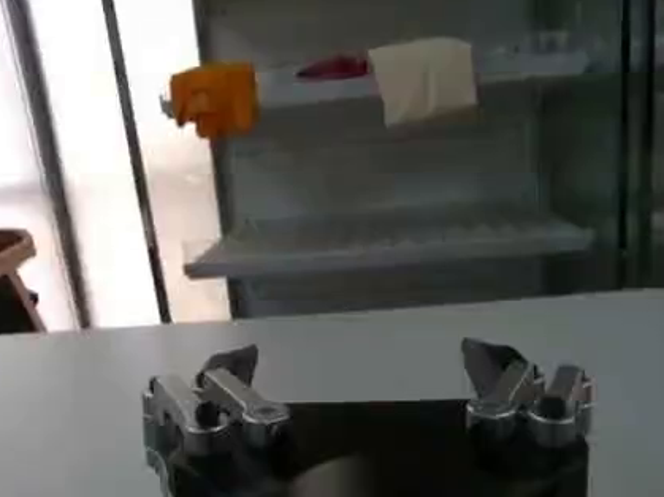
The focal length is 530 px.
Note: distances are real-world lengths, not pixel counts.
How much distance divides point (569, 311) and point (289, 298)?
1.089m

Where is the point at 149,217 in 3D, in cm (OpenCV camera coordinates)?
(-37.6, -6.4, 109.9)

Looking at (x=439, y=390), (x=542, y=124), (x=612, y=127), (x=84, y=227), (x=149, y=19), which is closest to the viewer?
(x=439, y=390)

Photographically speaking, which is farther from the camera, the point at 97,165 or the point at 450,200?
the point at 97,165

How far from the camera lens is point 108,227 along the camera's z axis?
6.234 ft

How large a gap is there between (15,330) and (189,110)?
105.2 centimetres

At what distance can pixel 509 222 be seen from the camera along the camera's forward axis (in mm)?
1242

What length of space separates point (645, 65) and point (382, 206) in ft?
2.482

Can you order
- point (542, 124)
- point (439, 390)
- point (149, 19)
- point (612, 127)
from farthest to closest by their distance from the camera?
point (149, 19)
point (542, 124)
point (612, 127)
point (439, 390)

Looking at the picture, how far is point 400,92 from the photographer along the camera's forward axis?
1071mm

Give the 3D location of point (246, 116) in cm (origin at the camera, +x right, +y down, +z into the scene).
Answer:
(-17.9, -27.8, 111.0)

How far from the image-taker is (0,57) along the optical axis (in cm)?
183.7

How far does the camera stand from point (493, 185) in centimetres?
145.5

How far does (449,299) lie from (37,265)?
1532mm

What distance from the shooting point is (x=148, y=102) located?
1.754m

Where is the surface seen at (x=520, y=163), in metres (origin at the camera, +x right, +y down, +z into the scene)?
(0.522, -0.234, 1.431)

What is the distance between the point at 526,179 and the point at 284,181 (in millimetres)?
684

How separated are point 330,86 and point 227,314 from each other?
101.3 cm

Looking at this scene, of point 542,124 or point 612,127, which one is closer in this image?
point 612,127

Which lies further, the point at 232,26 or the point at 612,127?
the point at 232,26

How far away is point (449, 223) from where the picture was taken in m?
1.296

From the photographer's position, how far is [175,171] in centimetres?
179.3

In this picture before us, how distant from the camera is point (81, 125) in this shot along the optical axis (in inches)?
72.03
